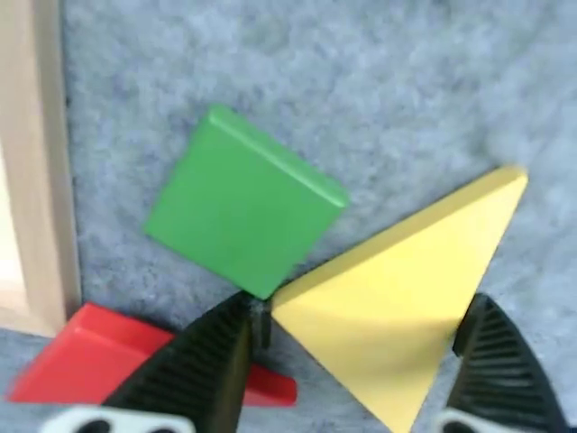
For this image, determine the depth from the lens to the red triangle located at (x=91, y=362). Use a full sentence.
In this image, the depth of the red triangle located at (x=91, y=362) is roughly 10.3 cm.
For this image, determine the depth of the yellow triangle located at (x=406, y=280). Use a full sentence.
In this image, the depth of the yellow triangle located at (x=406, y=280) is roughly 9.8 cm.
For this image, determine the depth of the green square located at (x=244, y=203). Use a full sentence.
In this image, the depth of the green square located at (x=244, y=203) is roughly 8.8 cm.
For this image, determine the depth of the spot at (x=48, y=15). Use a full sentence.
In this image, the depth of the spot at (x=48, y=15) is roughly 7.5 cm.
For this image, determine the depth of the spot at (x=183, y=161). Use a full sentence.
In this image, the depth of the spot at (x=183, y=161) is roughly 8.4 cm.
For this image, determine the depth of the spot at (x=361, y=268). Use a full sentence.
In this image, the depth of the spot at (x=361, y=268) is roughly 9.7 cm.
